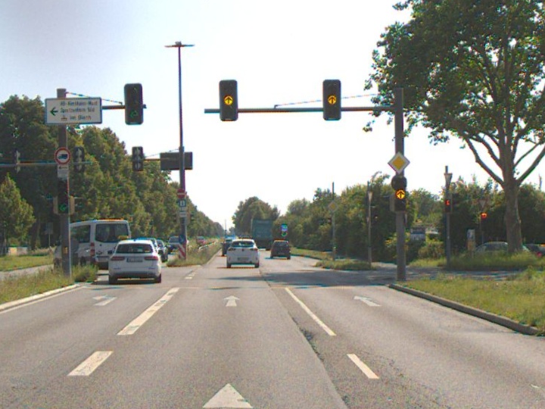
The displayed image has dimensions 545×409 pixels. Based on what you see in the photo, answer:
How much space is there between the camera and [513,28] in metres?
53.4

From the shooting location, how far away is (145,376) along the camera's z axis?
14290 mm

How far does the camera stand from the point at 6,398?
12.2 meters

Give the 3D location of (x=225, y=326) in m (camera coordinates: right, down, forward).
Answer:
(-0.84, 2.08, 21.88)

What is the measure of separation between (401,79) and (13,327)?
36509 millimetres

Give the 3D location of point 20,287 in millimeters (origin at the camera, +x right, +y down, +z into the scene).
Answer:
(-6762, 2120, 32633)

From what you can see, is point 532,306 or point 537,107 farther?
point 537,107

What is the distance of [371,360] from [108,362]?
3.42 meters

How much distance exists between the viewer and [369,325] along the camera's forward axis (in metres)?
22.3

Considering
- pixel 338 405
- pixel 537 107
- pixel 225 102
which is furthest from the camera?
pixel 537 107

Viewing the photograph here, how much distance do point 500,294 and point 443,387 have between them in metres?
15.9

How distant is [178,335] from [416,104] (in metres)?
43.2

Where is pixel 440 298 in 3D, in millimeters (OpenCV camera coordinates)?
(4168, 2204, 30185)

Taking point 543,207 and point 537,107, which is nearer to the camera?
point 537,107

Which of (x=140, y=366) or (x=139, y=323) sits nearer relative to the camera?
(x=140, y=366)

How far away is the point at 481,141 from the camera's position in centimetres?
5866

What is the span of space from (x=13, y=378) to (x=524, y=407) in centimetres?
584

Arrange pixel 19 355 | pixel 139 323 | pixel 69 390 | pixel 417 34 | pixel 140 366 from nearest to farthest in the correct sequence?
pixel 69 390 < pixel 140 366 < pixel 19 355 < pixel 139 323 < pixel 417 34

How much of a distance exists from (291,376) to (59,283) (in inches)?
924

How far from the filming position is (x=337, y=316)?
24225 millimetres

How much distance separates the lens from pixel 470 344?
18.5 meters

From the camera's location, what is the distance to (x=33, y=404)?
1168 cm

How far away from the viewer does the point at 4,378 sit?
13.9 m
